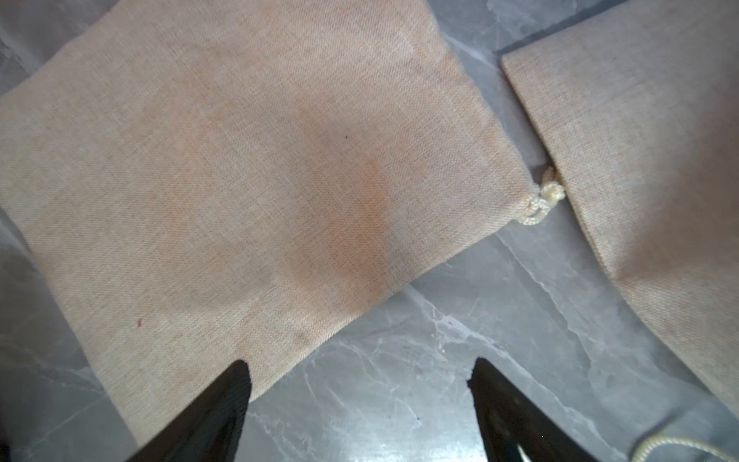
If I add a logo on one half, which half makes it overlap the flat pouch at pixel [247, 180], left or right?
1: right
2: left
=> 2
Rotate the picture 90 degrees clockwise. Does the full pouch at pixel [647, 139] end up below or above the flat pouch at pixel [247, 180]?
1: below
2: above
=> 1
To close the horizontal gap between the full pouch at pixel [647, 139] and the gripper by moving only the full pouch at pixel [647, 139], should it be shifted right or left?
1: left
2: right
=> 1
